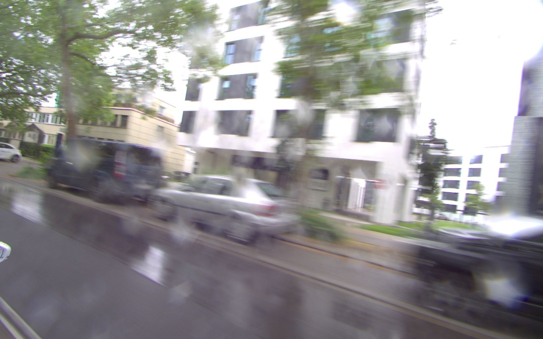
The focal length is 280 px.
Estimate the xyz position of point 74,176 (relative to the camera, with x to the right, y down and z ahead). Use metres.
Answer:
(-6.92, -0.02, 9.76)

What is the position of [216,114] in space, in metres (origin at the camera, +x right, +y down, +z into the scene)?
(-5.12, -5.46, 25.46)

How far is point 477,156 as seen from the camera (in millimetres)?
67282

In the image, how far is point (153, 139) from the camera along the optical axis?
3494 cm

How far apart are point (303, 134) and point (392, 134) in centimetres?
1062

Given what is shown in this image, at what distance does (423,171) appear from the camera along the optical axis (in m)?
12.9

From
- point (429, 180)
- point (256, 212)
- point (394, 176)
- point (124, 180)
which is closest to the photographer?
point (256, 212)

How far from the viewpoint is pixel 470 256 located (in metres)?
3.72

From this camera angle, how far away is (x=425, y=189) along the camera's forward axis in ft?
43.2

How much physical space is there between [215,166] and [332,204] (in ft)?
41.5

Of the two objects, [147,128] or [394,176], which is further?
[147,128]

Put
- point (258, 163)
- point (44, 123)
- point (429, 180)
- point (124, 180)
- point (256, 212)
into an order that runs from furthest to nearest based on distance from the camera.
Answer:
point (44, 123)
point (258, 163)
point (429, 180)
point (124, 180)
point (256, 212)

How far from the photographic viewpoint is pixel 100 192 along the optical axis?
887 cm

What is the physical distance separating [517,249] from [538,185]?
45.1ft

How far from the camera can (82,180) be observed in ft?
31.1

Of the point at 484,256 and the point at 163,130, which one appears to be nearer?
the point at 484,256

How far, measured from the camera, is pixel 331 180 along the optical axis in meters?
21.8

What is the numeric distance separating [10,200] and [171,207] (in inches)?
182

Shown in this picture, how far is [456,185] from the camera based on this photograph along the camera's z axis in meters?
71.4

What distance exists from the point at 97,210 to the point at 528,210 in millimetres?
18270

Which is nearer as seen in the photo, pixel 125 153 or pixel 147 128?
pixel 125 153

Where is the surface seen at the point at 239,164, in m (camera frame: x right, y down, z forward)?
(-3.22, -1.18, 26.83)

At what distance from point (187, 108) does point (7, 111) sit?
18639mm
